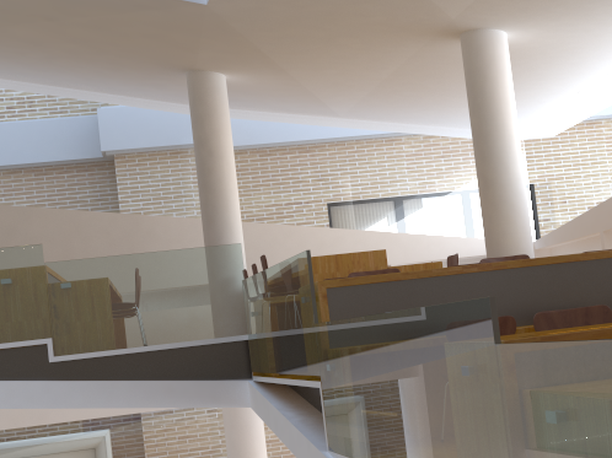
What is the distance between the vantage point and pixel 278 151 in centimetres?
1407

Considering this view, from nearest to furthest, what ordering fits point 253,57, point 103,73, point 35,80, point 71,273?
point 71,273, point 253,57, point 103,73, point 35,80

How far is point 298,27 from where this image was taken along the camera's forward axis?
997 centimetres

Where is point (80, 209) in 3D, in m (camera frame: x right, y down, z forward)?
(-2.80, -0.24, 13.66)

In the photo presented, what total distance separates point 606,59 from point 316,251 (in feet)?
14.8

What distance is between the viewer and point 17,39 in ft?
37.7

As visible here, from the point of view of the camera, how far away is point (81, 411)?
43.2ft

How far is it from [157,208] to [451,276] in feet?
24.9

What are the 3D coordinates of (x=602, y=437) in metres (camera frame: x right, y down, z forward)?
(0.85, 0.59, 3.06)

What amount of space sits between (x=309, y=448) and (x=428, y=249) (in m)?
7.32

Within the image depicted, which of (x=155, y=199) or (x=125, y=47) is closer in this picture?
(x=125, y=47)

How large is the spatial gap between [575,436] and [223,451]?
1071 cm

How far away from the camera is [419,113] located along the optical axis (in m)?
13.6

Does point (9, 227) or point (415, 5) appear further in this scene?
point (9, 227)

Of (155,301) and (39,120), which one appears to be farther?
(39,120)

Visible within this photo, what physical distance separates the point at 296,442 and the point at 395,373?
2.39 meters

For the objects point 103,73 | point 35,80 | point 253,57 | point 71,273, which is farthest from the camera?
point 35,80

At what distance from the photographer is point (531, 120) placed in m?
13.7

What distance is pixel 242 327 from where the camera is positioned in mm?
9065

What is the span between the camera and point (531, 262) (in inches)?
268

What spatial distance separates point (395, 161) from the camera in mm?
14253

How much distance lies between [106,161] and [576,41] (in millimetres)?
6226

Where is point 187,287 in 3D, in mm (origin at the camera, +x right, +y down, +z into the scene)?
(-979, 490, 9036)
